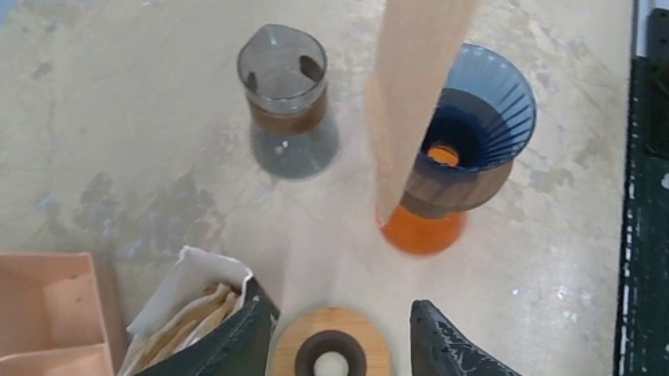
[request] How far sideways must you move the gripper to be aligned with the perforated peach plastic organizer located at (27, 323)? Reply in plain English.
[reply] Taken left-right from the claw, the perforated peach plastic organizer located at (27, 323) is located 27.2 cm to the left.
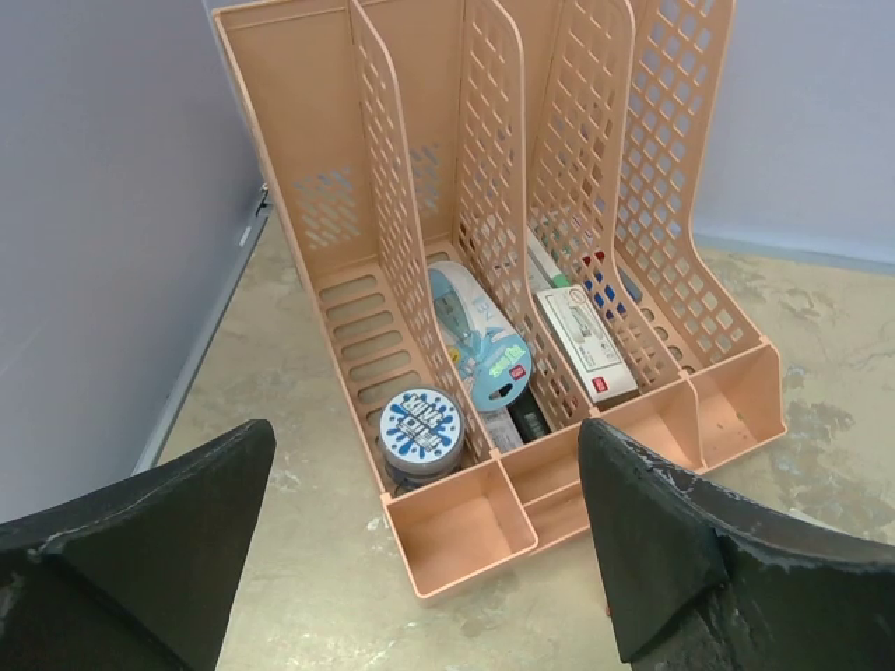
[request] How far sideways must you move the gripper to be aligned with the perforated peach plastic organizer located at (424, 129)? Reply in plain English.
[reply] Taken left-right from the claw, the perforated peach plastic organizer located at (424, 129) is located 1.4 cm to the left.
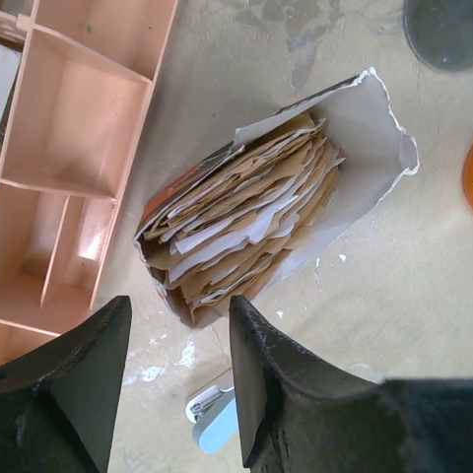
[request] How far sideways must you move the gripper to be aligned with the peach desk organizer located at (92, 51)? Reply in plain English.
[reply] Taken left-right from the claw, the peach desk organizer located at (92, 51) is located 5.1 cm to the left.
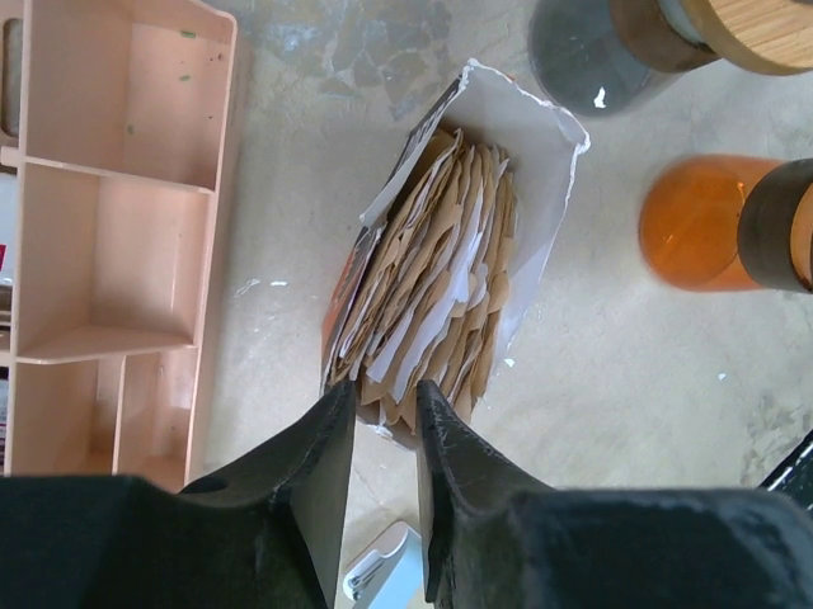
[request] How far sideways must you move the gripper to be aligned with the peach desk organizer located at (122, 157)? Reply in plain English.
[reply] Taken left-right from the claw, the peach desk organizer located at (122, 157) is located 14.9 cm to the left.
